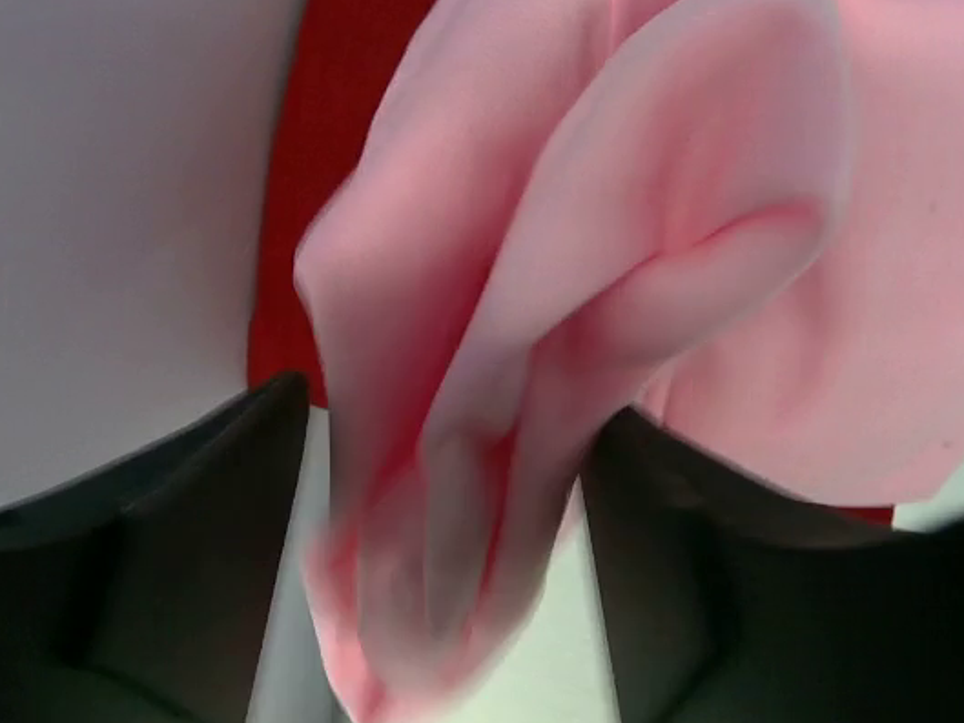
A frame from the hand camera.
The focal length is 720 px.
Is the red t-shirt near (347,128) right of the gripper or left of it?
left
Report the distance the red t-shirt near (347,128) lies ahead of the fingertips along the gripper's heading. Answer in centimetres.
15.8
